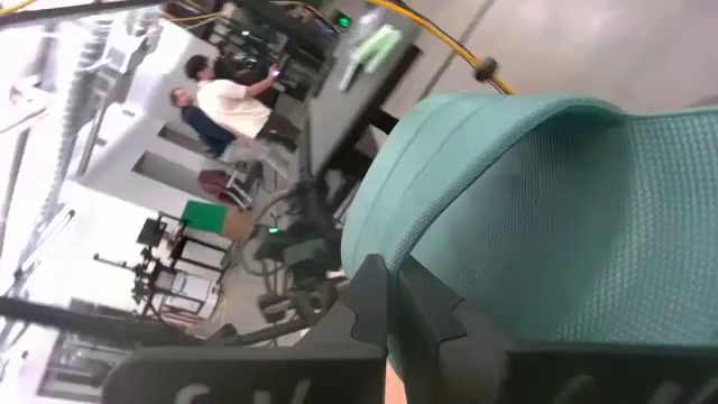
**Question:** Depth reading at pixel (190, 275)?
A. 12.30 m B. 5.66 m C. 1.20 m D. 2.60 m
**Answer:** B.

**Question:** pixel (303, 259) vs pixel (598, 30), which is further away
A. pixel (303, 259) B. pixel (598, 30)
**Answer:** B.

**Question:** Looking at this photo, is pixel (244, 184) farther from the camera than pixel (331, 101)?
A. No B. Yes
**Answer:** B.

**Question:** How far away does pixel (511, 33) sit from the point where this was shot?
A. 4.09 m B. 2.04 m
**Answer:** B.

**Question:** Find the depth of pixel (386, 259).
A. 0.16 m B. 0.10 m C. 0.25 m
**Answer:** B.

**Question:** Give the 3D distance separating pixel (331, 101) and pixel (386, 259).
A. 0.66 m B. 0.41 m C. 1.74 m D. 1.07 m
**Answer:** D.

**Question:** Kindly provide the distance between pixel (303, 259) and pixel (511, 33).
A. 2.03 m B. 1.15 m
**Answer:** A.

